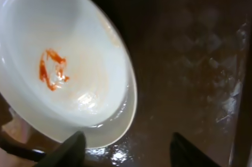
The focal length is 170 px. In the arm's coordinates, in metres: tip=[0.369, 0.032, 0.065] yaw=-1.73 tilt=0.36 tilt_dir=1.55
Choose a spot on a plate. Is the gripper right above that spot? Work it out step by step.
Plate: pixel (54, 51)
Going straight down, the gripper lands at: (155, 81)
Error right in the picture ~ -0.106 m
Error up in the picture ~ 0.016 m
Picture right, in the arm's axes = (cos(yaw), sin(yaw)) = (cos(-1.73), sin(-1.73)) = (-0.159, -0.987)
Picture up, in the arm's axes = (-sin(yaw), cos(yaw)) = (0.987, -0.159)
Move = error right * picture right + error up * picture up = -0.106 * (-0.159, -0.987) + 0.016 * (0.987, -0.159) = (0.033, 0.102) m
Goal = tip + move = (0.369, 0.032) + (0.033, 0.102) = (0.402, 0.134) m
Distance to move = sqrt(0.033**2 + 0.102**2) = 0.107 m
Lined up (within 0.02 m)? 0.107 >= 0.02, so no
